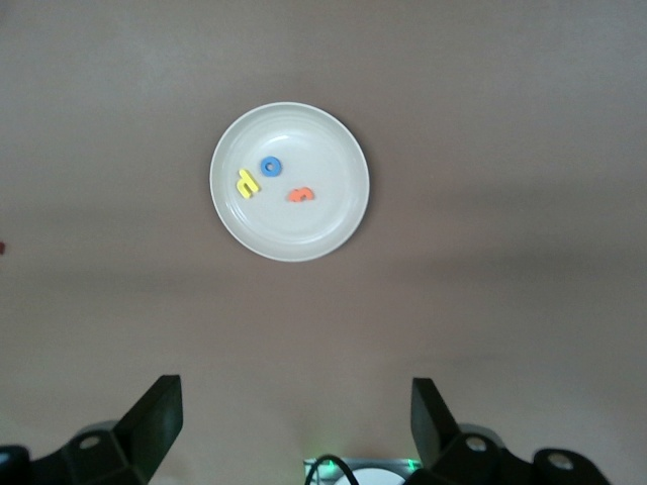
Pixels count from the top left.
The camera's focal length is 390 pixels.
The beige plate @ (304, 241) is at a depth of 53 cm.
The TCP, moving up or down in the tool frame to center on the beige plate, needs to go 2 cm up.
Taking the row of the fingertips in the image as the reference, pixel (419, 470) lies below it.
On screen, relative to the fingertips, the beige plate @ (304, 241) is higher.
